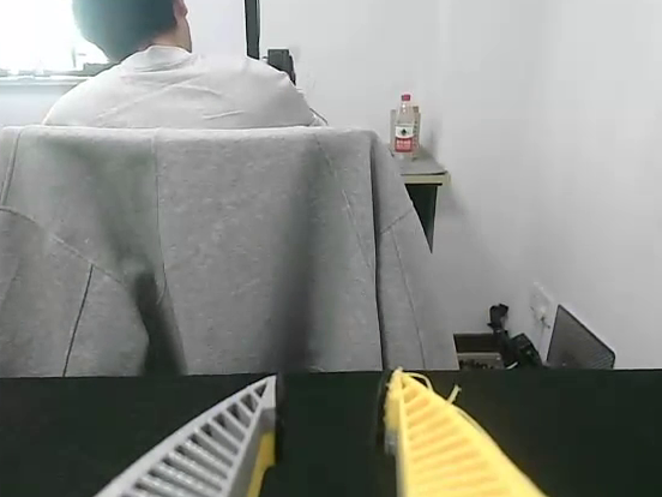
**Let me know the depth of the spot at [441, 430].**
Approx. 4.0 inches

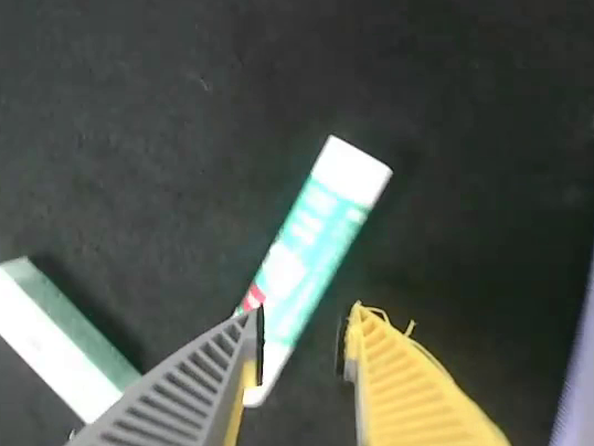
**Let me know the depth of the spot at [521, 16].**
Approx. 5.9 inches

